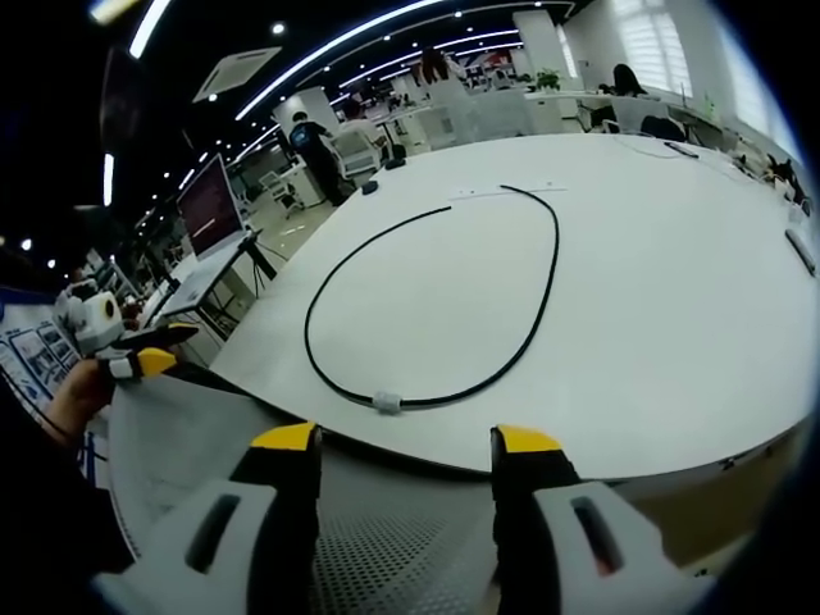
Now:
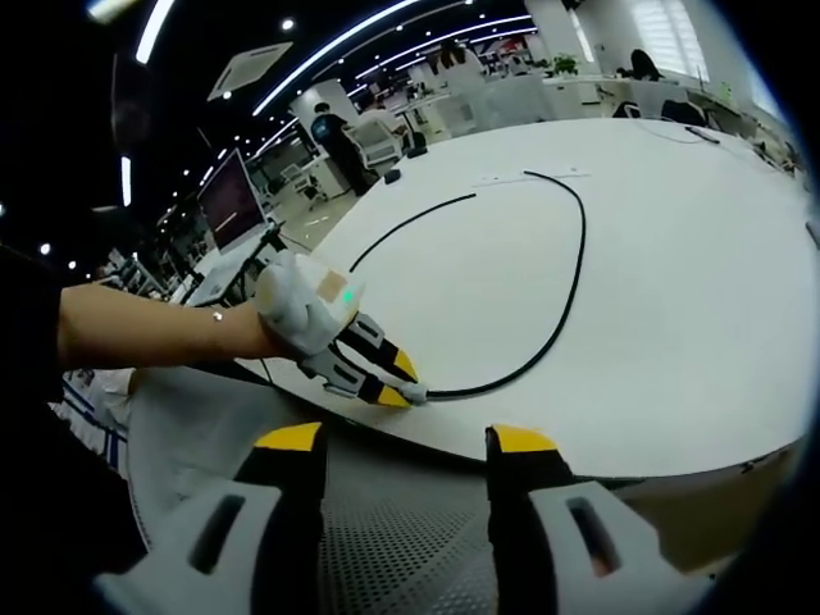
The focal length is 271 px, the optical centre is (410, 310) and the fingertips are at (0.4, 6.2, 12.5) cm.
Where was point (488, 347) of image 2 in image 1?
[460, 356]
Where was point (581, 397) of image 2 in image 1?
[553, 403]
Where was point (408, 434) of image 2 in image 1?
[382, 442]
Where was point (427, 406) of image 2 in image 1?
[401, 415]
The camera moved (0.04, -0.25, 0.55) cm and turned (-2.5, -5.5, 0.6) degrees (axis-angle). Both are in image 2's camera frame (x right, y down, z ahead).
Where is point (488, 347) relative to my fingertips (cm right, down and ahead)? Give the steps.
Match in image 1: (460, 356)
Lens distortion: small
Without the rotation = (460, 356) rotated by (2.5, 5.5, -0.6) degrees = (487, 344)
Shift in y = 344 − 347 = -3 px, too small to triangulate
Depth by eye ≈ 29.8 cm
Right of the camera ≈ 9.0 cm
Down from the camera ≈ 4.3 cm
From the fingertips = (right, down, depth) − fingertips = (9.0, 4.3, 29.8) − (0.4, 6.2, 12.5) = (8.6, -1.9, 17.3) cm
Between the fingers? no
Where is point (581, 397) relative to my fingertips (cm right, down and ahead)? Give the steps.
Match in image 1: (553, 403)
Lens distortion: too large to triangulate
Depth by eye ≈ 21.1 cm
Right of the camera ≈ 16.3 cm
Down from the camera ≈ 8.3 cm
From the fingertips = (right, down, depth) − fingertips = (16.3, 8.3, 21.1) − (0.4, 6.2, 12.5) = (15.9, 2.1, 8.6) cm
Between the fingers? no
